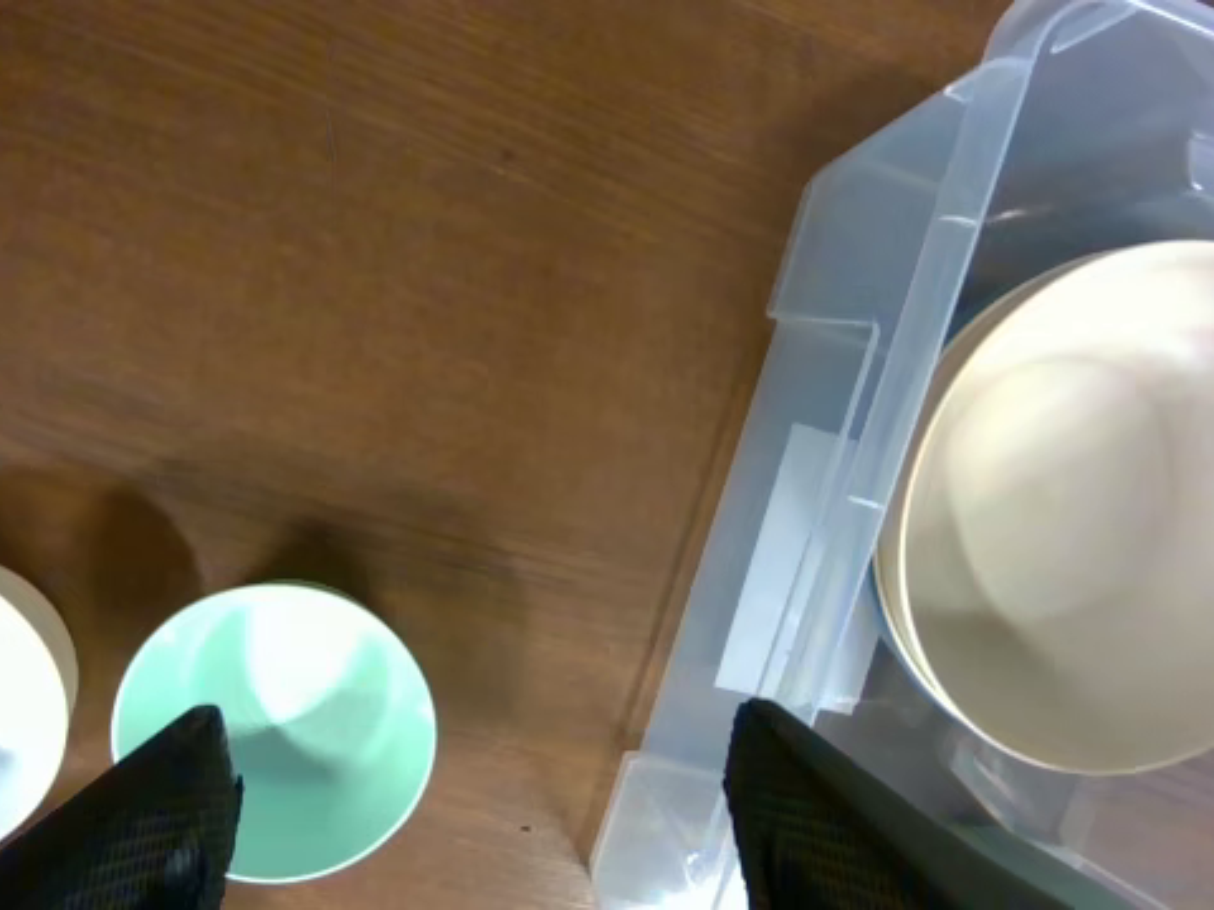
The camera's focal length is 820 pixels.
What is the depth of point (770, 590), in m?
0.374
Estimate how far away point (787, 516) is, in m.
0.371
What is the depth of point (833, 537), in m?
0.231
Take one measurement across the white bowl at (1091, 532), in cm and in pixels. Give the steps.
Physical span ≈ 19.6 cm
Edges: (1090, 264), (1090, 772)
Apparent span = 772 − 264 = 508 px
